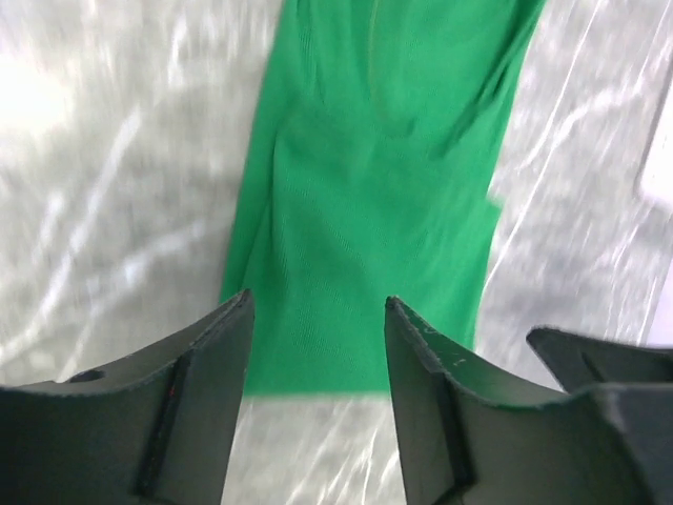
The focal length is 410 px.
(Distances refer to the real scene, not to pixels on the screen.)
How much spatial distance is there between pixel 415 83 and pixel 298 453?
25.9 cm

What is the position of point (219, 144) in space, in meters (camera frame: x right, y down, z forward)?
(-0.059, -0.056, 0.210)

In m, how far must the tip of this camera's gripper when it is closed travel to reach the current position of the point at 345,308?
0.106

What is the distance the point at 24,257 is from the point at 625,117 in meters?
0.533

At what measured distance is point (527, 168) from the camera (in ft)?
1.170

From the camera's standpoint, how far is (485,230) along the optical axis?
0.327m

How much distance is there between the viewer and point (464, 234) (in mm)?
315

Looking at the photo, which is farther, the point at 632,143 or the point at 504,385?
the point at 632,143

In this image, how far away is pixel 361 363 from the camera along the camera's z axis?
269 mm

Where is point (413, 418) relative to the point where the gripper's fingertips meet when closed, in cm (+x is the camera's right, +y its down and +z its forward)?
(2.4, 2.0, -5.4)

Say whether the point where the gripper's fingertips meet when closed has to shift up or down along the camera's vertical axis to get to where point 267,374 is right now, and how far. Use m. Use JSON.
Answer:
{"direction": "down", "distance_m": 0.051}

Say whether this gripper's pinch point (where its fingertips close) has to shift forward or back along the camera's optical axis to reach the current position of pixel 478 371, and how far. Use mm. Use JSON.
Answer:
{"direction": "back", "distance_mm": 68}

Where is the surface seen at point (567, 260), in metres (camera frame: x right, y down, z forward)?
(0.243, 0.005, 0.428)

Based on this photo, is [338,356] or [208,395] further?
[338,356]

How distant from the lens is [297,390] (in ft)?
0.827

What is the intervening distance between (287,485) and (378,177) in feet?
0.715

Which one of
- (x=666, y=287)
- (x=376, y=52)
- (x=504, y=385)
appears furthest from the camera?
(x=666, y=287)

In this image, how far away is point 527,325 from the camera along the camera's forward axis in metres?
0.412

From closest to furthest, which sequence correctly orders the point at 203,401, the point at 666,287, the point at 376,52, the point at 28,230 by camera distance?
the point at 203,401, the point at 28,230, the point at 376,52, the point at 666,287

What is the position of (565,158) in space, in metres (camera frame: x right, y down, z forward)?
(0.218, -0.092, 0.386)

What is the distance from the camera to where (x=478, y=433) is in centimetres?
5.4

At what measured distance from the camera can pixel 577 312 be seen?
1.531 feet

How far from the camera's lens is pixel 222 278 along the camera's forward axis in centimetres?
22.6

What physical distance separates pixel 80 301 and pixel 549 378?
0.468 metres

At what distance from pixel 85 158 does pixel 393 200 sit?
173 millimetres

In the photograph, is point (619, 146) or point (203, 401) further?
point (619, 146)

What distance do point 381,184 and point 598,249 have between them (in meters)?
0.342
